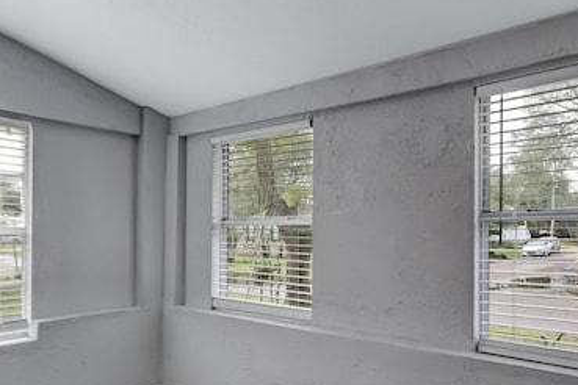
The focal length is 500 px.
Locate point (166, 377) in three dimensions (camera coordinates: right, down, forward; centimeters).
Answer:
(-96, 146, 384)

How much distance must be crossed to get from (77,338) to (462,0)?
3.13m

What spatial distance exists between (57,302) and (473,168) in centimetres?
284

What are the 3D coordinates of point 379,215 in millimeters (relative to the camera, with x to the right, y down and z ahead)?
(497, 129, 2735)

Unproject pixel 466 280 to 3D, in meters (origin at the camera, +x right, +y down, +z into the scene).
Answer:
(0.86, 0.43, 2.40)

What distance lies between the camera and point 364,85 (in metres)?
2.81

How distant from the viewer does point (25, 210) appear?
3355mm

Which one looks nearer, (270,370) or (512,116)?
(512,116)

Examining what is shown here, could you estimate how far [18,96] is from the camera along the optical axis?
3218 mm

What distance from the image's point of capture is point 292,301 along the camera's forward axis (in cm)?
325

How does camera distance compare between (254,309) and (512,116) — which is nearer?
(512,116)

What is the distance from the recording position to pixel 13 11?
2.87 meters

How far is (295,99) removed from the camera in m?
3.16

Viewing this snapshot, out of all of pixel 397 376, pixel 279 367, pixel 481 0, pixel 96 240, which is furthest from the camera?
pixel 96 240

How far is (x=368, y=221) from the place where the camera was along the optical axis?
9.12ft

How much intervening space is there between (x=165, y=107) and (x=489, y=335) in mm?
2750

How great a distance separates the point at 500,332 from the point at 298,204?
1442 millimetres

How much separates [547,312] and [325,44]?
1.69 metres

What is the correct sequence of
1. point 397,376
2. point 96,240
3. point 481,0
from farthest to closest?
point 96,240
point 397,376
point 481,0

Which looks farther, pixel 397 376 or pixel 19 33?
pixel 19 33

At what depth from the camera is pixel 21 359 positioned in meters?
3.13

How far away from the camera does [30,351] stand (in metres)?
3.18

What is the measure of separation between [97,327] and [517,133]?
2.99 meters
